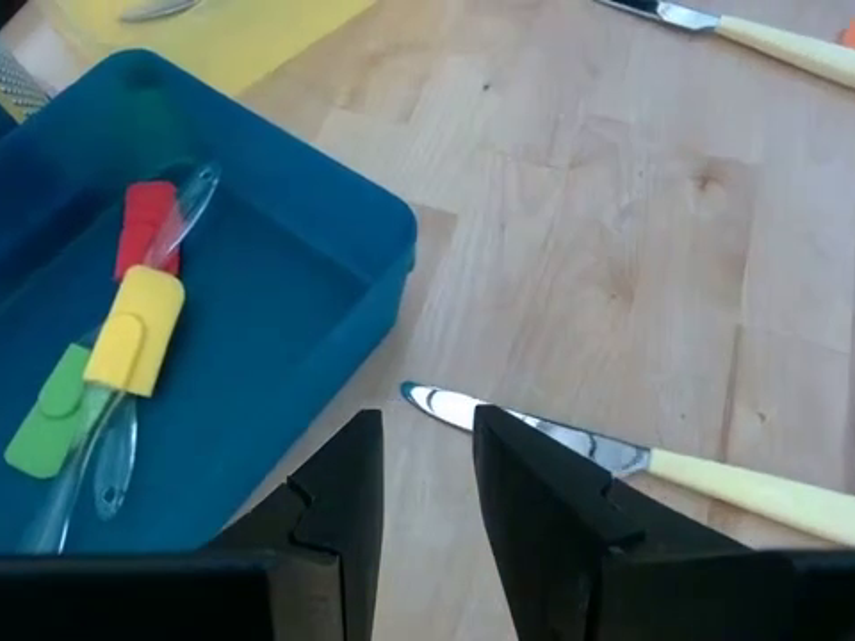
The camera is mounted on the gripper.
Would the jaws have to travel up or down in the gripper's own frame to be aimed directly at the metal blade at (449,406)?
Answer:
down
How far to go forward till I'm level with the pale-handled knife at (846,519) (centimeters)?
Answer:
8.2 cm
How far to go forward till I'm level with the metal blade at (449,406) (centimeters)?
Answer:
13.1 cm
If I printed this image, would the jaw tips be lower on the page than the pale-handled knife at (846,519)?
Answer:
no
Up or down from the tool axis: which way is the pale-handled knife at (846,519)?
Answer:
down
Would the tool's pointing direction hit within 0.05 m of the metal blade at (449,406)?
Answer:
no
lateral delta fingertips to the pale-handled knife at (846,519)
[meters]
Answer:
0.170 m to the right
